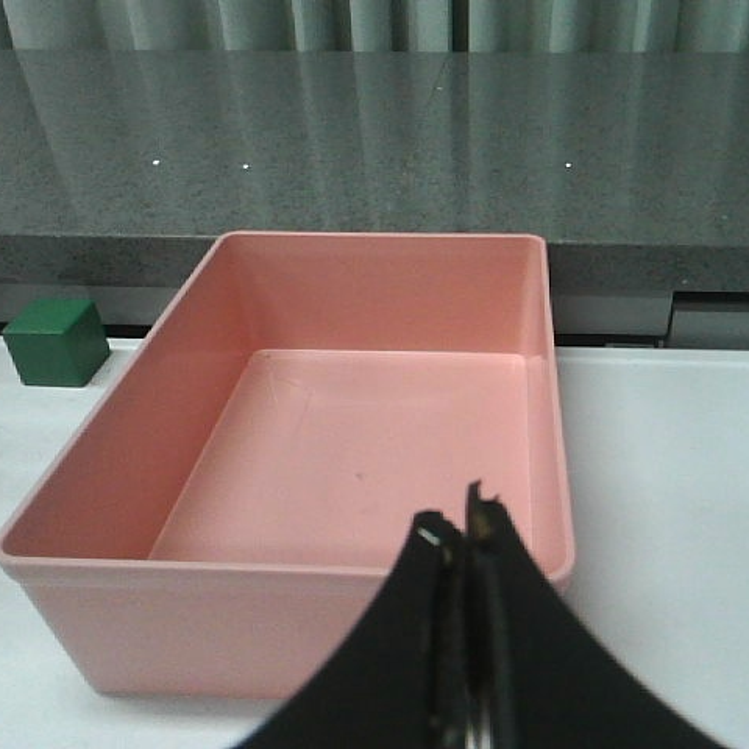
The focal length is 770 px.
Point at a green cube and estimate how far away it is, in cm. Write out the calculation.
Location: (55, 339)
Endpoints: (55, 300), (55, 384)
Span in the image = 384 - 300 = 84 px
True span: about 6.5 cm
Depth = focal length * true span / span in the image = 770 * 6.5 / 84 = 59.6 cm
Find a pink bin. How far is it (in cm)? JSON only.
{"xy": [322, 390], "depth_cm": 57.0}
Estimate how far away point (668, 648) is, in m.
0.390
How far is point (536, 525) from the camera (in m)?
0.425
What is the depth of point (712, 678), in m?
0.377
